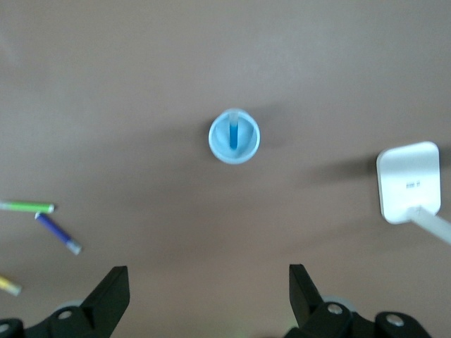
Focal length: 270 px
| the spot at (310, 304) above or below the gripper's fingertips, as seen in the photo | below |
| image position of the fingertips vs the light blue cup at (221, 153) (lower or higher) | lower |
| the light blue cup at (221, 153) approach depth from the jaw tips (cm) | 35.6 |
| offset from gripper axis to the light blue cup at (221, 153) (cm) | right by 0.4 and up by 5.1 |
